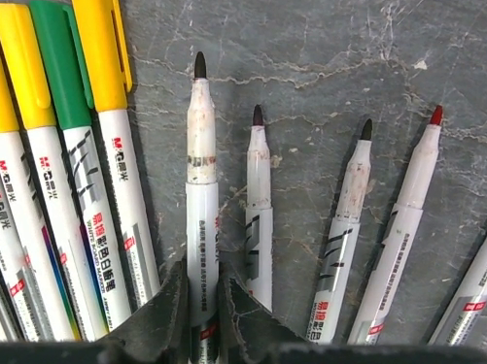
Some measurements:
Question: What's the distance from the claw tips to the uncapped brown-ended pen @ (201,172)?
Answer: Roughly 2.1 inches.

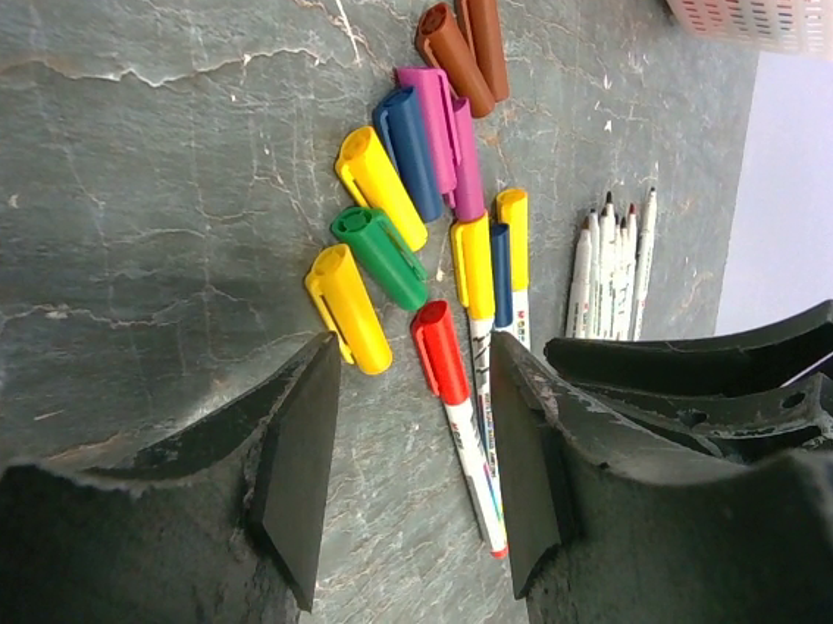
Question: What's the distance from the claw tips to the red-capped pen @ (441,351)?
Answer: Roughly 2.0 inches.

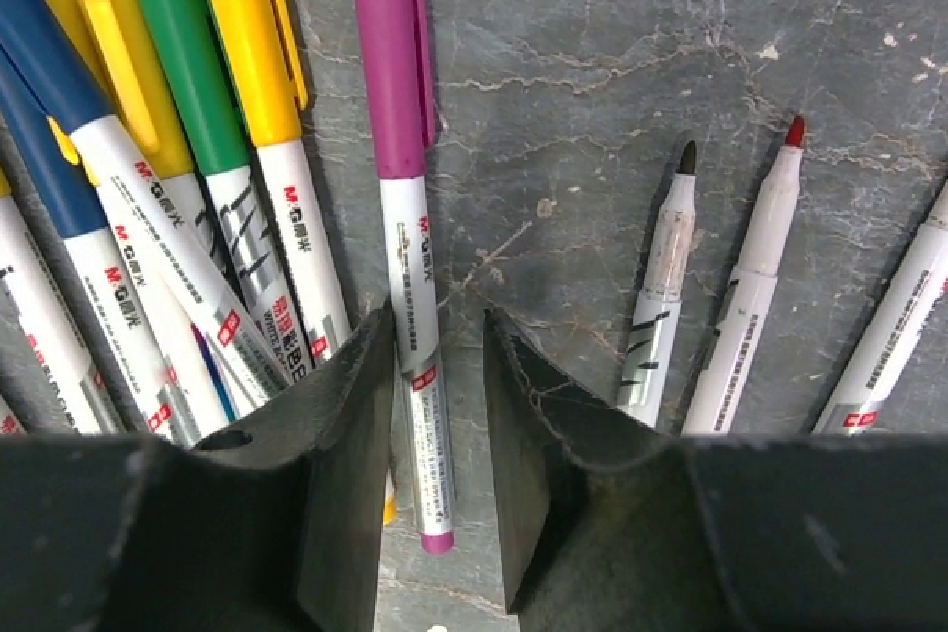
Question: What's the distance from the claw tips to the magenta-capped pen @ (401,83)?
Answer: Roughly 2.3 inches.

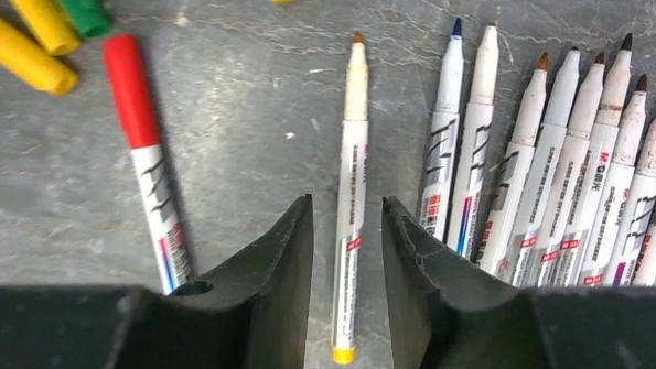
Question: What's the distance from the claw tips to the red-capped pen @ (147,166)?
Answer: Roughly 3.1 inches.

